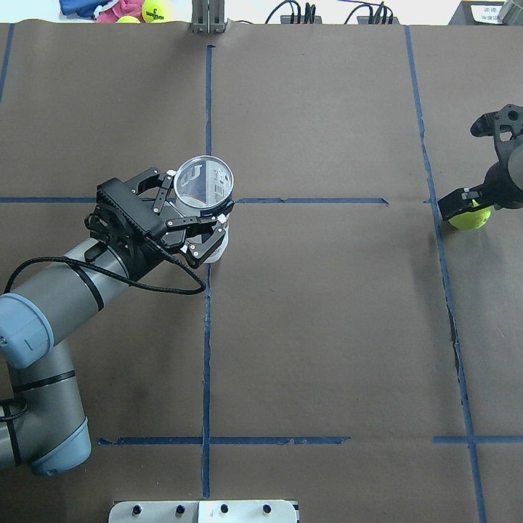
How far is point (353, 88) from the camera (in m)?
0.985
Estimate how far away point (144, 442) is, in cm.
75.6
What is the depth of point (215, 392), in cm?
78.1
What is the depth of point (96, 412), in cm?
76.8
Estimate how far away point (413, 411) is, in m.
0.773
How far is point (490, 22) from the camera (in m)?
1.049
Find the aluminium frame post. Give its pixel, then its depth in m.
(208, 16), 0.991 m
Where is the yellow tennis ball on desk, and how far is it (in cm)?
(152, 11), 112.4 cm
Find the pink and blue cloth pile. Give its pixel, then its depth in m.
(99, 11), 1.159 m
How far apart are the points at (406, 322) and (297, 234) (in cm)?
22.9
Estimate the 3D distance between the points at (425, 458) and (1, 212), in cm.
79.4
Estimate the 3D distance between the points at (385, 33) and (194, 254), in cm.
71.3
